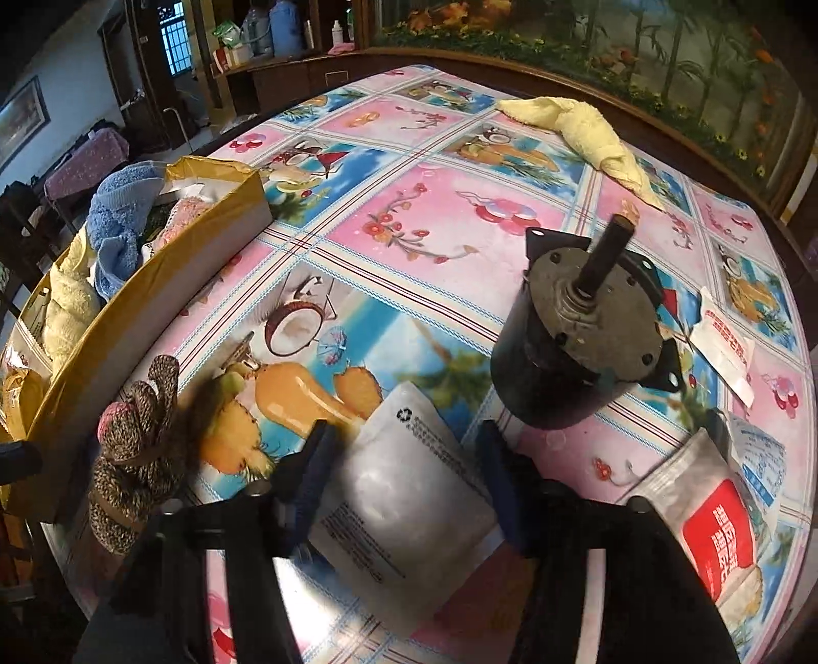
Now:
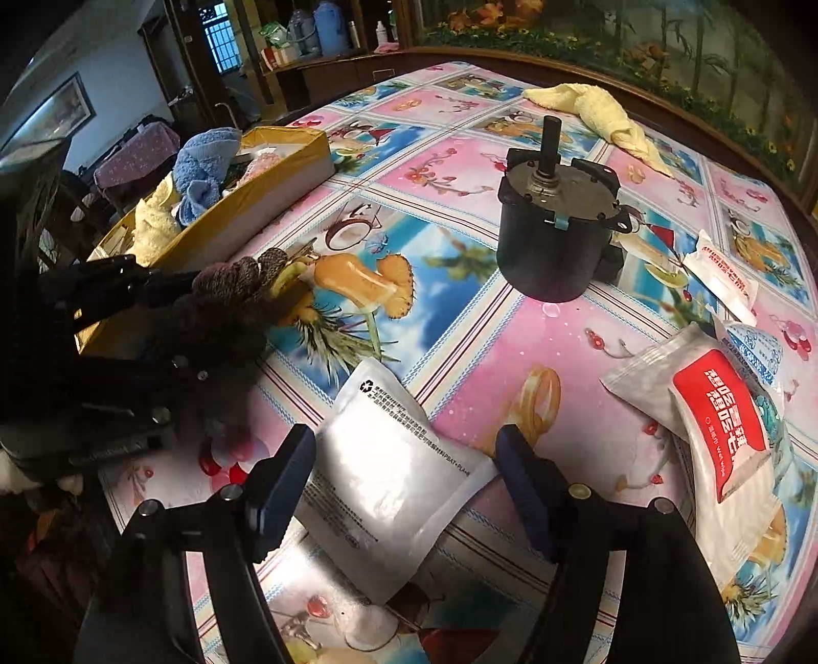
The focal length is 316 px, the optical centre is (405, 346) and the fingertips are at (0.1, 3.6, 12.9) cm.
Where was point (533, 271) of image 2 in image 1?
[549, 412]
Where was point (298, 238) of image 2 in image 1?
[230, 330]
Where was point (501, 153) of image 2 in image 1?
[481, 190]
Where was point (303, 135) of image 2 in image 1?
[234, 170]
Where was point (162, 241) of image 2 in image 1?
[74, 327]
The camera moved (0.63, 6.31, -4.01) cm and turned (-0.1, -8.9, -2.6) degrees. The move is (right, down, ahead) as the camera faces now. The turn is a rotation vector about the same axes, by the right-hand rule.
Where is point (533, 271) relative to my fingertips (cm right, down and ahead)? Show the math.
Same point in image 1: (549, 412)
Lens distortion: small
With the camera's turn undone = (549, 412) rotated by (0.1, 8.9, 2.6) degrees = (610, 425)
Disparity in y = 425 − 271 = 154 px
Pixels from centre = 425 − 346 = 79 px
Depth = (focal length × move down − pixels from centre × move ahead) ÷ disparity = (316 × 6.31 − 79 × (-4.01)) ÷ 154 = (1993.96 − (-316.79)) ÷ 154 = 2310.75 ÷ 154 = 15.0 cm
Right of the camera ≈ 6.6 cm
Down from the camera ≈ -3.8 cm
From the fingertips = (right, down, depth) − fingertips = (6.6, -3.8, 15.0) − (0.1, 3.6, 12.9) = (6.5, -7.4, 2.1) cm
Between the fingers? no
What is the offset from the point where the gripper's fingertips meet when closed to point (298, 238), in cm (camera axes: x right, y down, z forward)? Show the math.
Same point in image 1: (230, 330)
Lens distortion: too large to triangulate
Depth by eye ≈ 20.2 cm
Right of the camera ≈ -7.5 cm
Down from the camera ≈ -7.6 cm
From the fingertips = (right, down, depth) − fingertips = (-7.5, -7.6, 20.2) − (0.1, 3.6, 12.9) = (-7.6, -11.2, 7.3) cm
Between the fingers? no
